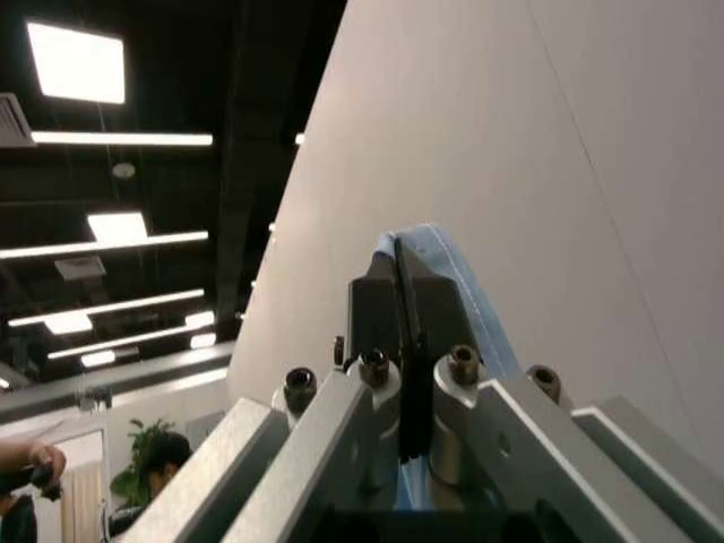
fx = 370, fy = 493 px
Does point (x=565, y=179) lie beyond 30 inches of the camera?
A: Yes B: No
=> B
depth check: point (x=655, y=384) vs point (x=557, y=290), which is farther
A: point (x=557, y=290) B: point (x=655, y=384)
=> A
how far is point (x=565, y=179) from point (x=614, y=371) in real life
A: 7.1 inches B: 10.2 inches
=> B
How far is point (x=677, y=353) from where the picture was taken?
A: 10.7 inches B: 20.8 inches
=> B
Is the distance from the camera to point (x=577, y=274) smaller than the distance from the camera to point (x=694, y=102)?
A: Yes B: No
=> B
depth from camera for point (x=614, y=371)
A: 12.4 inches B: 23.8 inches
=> B
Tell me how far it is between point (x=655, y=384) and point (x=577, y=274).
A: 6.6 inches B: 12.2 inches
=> A
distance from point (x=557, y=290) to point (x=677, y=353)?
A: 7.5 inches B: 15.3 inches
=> A
